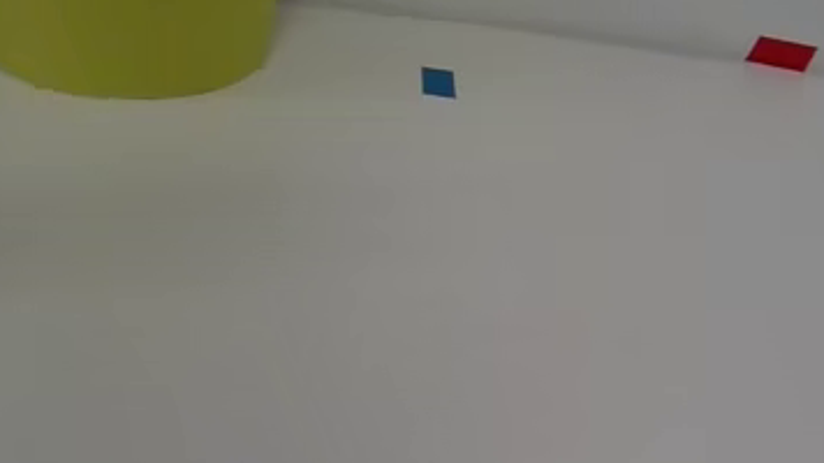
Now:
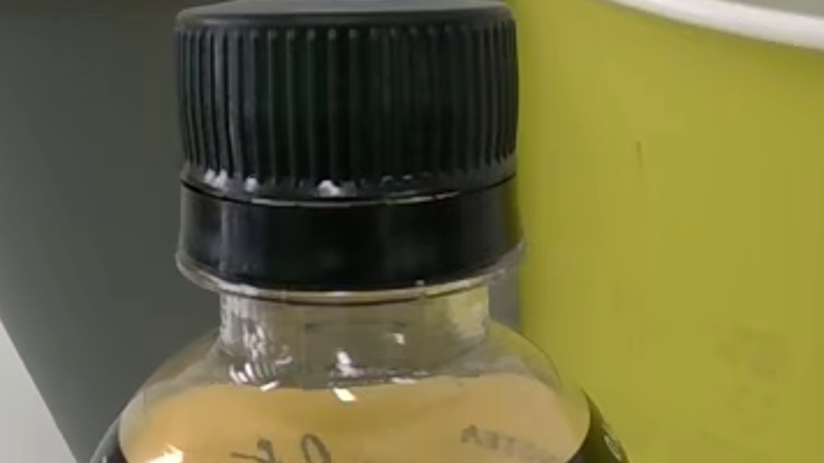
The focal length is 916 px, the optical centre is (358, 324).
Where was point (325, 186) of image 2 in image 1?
out of view
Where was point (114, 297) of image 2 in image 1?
out of view
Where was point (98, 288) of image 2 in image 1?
out of view
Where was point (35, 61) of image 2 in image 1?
out of view
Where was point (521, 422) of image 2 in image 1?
out of view
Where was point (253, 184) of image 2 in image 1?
out of view
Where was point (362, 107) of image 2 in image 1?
out of view
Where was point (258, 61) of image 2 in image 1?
out of view
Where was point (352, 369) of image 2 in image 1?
out of view
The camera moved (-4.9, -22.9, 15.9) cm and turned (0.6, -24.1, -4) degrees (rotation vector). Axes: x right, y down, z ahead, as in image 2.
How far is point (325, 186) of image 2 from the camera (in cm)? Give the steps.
Same point in image 1: out of view, so can't triangulate
Depth ≈ 8.2 cm
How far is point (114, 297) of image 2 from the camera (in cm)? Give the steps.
Same point in image 1: out of view, so can't triangulate
Depth ≈ 27.2 cm
